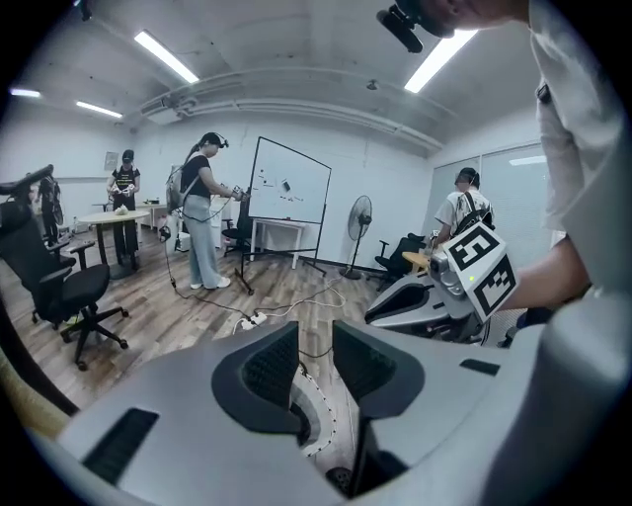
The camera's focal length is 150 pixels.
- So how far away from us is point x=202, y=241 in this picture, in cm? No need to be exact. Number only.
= 125
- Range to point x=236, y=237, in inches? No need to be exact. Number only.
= 93
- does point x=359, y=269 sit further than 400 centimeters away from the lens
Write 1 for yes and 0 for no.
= 0
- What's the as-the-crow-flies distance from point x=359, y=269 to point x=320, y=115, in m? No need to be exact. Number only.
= 3.06
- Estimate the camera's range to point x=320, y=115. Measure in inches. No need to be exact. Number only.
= 81
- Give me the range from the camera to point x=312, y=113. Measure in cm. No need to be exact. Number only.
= 204
